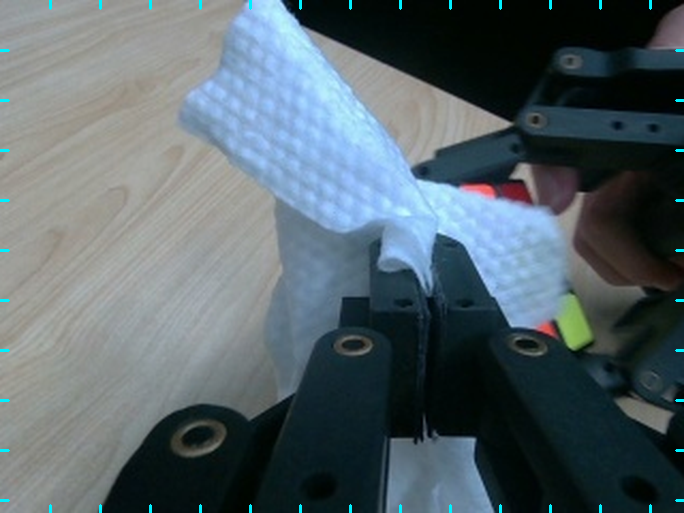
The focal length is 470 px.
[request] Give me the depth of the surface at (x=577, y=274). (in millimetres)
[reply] About 301 millimetres.
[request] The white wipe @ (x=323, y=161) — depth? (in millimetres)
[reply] About 93 millimetres.
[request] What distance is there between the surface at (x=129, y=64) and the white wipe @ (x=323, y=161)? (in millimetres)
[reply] About 313 millimetres.
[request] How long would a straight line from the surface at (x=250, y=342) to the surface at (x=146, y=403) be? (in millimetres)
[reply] About 49 millimetres.
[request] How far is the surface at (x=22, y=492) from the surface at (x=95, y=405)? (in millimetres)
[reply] About 34 millimetres.
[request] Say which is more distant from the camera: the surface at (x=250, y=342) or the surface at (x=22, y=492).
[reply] The surface at (x=250, y=342).
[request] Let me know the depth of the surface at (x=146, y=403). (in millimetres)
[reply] About 191 millimetres.
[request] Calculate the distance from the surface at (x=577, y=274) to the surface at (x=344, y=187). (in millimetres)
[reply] About 261 millimetres.
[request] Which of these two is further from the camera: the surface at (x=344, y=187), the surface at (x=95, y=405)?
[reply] The surface at (x=95, y=405).
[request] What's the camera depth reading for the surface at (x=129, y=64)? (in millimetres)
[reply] About 341 millimetres.
